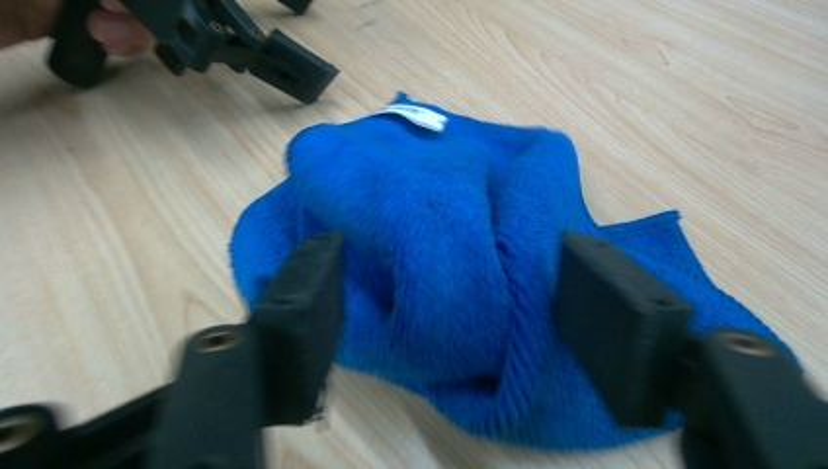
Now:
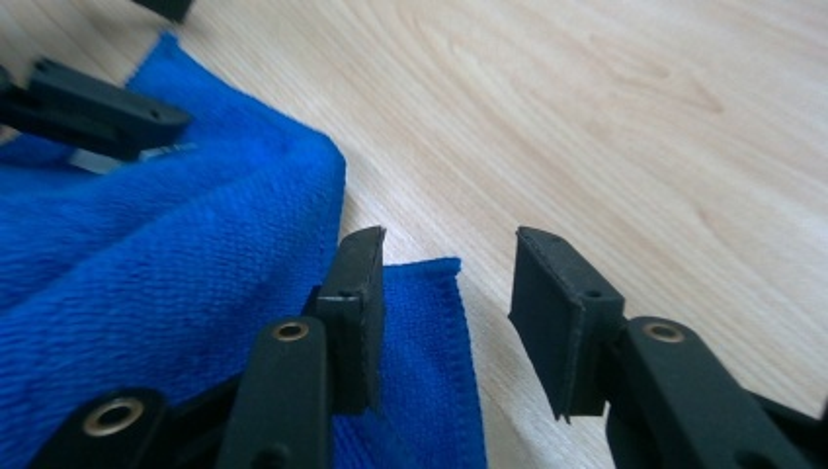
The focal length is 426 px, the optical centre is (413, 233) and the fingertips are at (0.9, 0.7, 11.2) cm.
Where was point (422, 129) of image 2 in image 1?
[609, 158]
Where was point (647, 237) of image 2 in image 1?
[805, 246]
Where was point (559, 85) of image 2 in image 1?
[710, 131]
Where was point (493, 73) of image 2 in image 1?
[655, 120]
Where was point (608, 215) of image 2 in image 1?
[769, 228]
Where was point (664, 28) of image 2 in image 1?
[788, 93]
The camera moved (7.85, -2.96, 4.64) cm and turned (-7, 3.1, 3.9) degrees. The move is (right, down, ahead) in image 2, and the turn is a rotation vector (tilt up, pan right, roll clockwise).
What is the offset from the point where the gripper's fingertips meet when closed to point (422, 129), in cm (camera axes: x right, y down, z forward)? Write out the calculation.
Same point in image 1: (609, 158)
Lens distortion: small
Corrected for the turn = (609, 158) rotated by (7, -3.1, -3.9) degrees = (580, 93)
Disparity in x = 580 − 422 = 158 px
Pixels from centre = 580 − 413 = 167 px
Depth = (focal length × move right − pixels from centre × move ahead) ÷ disparity = (426 × 7.85 − 167 × 4.64) ÷ 158 = (3344.1 − 774.88) ÷ 158 = 2569.22 ÷ 158 = 16.3 cm
Right of the camera = (x − centre x) × depth ÷ focal length = (422 − 413) × 16.3 ÷ 426 = 0.3 cm
Down from the camera = (y − centre y) × depth ÷ focal length = (129 − 233) × 16.3 ÷ 426 = -4.0 cm
Offset = (right, down, depth) − fingertips = (0.3, -4.0, 16.3) − (0.9, 0.7, 11.2) = (-0.6, -4.7, 5.1) cm
Is that point where the fingertips would close? no
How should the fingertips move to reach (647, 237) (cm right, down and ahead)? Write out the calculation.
Same point in image 1: (805, 246)
Lens distortion: small
Corrected for the turn = (805, 246) rotated by (7, -3.1, -3.9) degrees = (765, 170)
Disparity in x = 765 − 647 = 118 px
Pixels from centre = 765 − 413 = 352 px
Depth = (focal length × move right − pixels from centre × move ahead) ÷ disparity = (426 × 7.85 − 352 × 4.64) ÷ 118 = (3344.1 − 1633.28) ÷ 118 = 1710.82 ÷ 118 = 14.5 cm
Right of the camera = (x − centre x) × depth ÷ focal length = (647 − 413) × 14.5 ÷ 426 = 8.0 cm
Down from the camera = (y − centre y) × depth ÷ focal length = (237 − 233) × 14.5 ÷ 426 = 0.1 cm
Offset = (right, down, depth) − fingertips = (8.0, 0.1, 14.5) − (0.9, 0.7, 11.2) = (7.1, -0.6, 3.3) cm
Is that point where the fingertips would close? no
